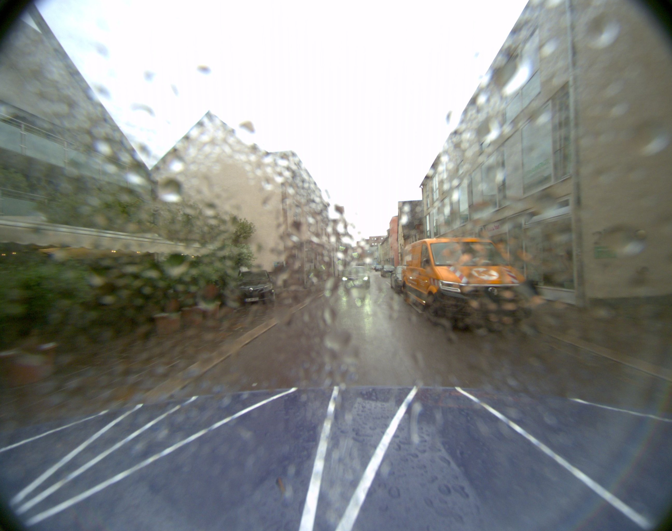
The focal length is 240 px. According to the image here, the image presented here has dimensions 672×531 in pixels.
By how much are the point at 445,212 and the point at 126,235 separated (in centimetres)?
1898

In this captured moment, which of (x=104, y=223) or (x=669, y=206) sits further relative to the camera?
(x=104, y=223)

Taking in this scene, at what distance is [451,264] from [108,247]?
8368mm

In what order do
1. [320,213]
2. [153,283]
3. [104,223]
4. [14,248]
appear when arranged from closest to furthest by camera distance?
1. [14,248]
2. [153,283]
3. [104,223]
4. [320,213]

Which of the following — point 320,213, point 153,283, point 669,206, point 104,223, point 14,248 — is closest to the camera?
point 14,248

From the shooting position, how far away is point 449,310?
5.20 m

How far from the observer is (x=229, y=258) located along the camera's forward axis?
7.70m

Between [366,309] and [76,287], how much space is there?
24.2ft

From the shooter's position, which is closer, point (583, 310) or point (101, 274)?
point (583, 310)

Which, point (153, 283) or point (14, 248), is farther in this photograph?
point (153, 283)

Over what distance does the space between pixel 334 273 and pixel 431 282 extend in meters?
27.6

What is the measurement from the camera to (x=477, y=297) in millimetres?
4731

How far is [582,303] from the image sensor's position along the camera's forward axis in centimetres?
627

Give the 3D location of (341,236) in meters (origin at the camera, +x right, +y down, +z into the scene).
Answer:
(0.59, -5.11, 37.81)

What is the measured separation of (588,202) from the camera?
20.1 feet

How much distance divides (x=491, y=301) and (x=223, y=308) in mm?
7365

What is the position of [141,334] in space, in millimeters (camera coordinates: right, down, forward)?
(-5211, 1758, 6282)

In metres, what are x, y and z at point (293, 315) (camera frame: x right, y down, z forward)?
(-1.41, 1.55, 7.68)

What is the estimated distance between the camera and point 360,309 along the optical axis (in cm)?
892

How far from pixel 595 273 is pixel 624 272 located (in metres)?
0.64

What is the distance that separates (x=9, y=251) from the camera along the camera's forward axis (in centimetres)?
333

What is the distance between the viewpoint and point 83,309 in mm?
3851

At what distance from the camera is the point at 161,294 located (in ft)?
17.6
